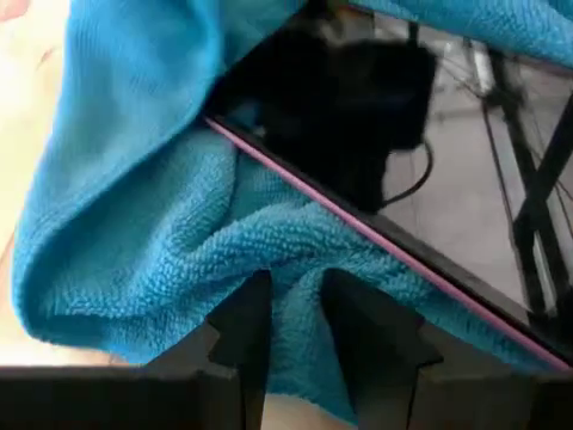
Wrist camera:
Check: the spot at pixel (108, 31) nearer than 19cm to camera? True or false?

true

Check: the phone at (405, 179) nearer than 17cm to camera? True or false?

true

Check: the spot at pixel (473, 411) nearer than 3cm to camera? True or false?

false

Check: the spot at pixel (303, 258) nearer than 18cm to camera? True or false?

true

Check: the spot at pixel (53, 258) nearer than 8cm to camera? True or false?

false

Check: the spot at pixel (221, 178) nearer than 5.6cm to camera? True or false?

false

